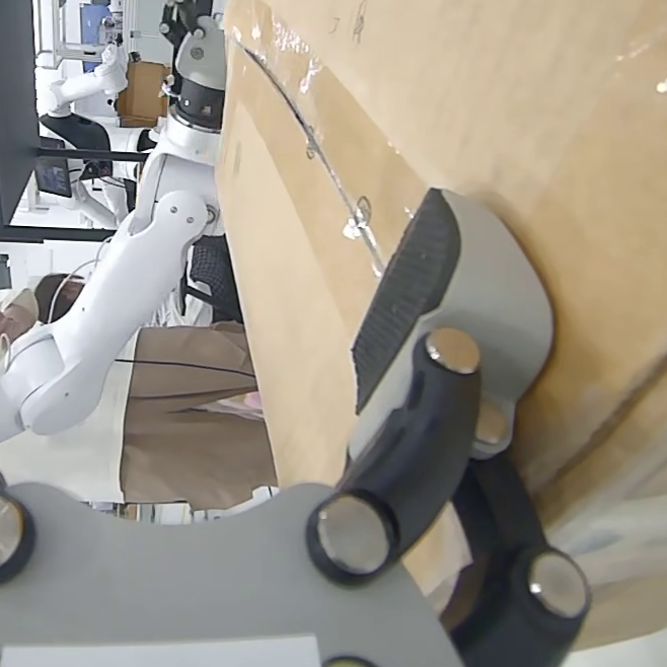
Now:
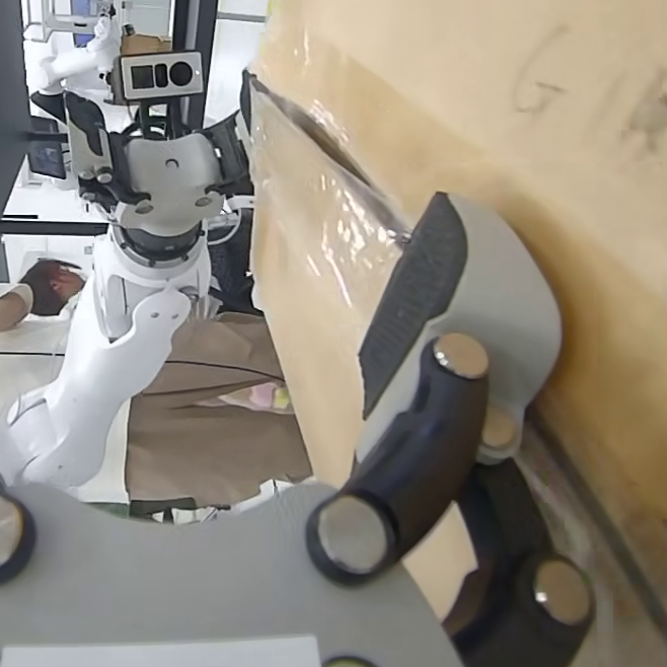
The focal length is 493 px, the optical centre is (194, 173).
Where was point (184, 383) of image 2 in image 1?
[181, 388]
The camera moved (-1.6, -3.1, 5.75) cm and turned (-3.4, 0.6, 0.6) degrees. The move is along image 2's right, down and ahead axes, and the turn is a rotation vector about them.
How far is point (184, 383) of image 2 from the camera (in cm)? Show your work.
In image 1: (181, 388)
Lens distortion: small
With the camera's turn undone = (181, 388) rotated by (3.4, -0.6, -0.6) degrees = (178, 354)
Parallax in y = 354 - 383 = -29 px
Pixels from centre = 354 - 173 = 181 px
Depth = (focal length * move down - pixels from centre * move ahead) / parallax = (493 * (-3.1) - 181 * 5.75) / (-29) = (-1528.3 - 1040.75) / (-29) = -2569.05 / (-29) = 88.6 cm
